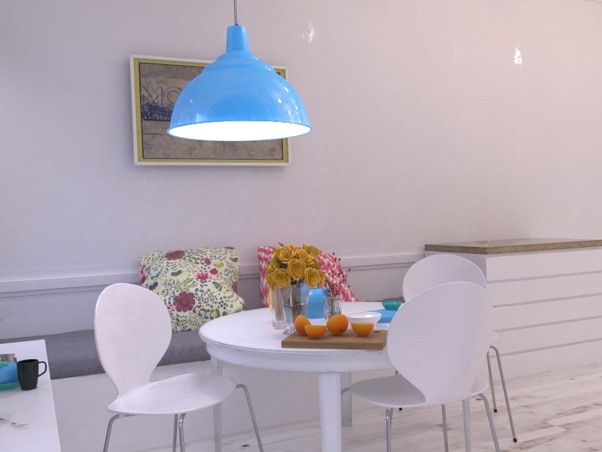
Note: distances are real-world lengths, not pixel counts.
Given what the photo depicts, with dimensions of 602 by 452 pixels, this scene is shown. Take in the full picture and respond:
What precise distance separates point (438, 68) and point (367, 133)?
0.78 metres

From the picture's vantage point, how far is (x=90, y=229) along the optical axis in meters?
3.53

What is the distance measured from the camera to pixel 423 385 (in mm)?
2004

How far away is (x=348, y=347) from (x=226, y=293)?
1.46 meters

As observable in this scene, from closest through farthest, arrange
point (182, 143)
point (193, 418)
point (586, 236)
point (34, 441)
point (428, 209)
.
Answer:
point (34, 441) < point (193, 418) < point (182, 143) < point (428, 209) < point (586, 236)

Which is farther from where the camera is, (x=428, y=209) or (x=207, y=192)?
(x=428, y=209)

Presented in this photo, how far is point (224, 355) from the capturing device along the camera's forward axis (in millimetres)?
2256

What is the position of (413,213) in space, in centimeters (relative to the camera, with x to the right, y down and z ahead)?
(81, -9, 440)

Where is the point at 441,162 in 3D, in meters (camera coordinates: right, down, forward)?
(1.03, -0.47, 4.50)

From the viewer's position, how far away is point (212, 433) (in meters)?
3.05

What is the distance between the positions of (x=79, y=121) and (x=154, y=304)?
60.0 inches

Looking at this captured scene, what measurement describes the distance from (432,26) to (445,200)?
1264 mm

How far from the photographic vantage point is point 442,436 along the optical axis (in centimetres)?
292

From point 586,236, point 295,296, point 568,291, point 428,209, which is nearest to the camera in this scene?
point 295,296

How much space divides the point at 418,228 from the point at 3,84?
276 cm

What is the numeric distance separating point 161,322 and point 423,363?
108 centimetres

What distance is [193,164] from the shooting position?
12.1 feet

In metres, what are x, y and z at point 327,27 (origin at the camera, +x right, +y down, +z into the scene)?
(0.17, -1.32, 4.13)

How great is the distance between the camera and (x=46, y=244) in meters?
3.44

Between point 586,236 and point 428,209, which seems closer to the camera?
point 428,209

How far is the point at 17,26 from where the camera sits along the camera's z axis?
11.1ft

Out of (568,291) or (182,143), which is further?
(568,291)

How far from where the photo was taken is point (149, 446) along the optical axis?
2929 mm
